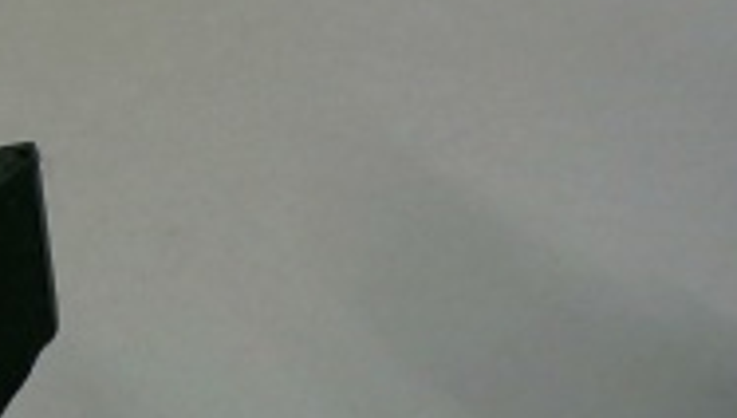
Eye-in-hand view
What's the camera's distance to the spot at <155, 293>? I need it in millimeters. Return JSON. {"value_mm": 163}
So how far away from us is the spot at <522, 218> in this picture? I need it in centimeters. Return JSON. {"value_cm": 14.9}
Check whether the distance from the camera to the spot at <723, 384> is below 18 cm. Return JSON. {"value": true}
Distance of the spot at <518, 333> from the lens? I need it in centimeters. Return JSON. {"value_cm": 14.0}
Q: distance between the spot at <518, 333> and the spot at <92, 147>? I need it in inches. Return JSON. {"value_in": 4.0}
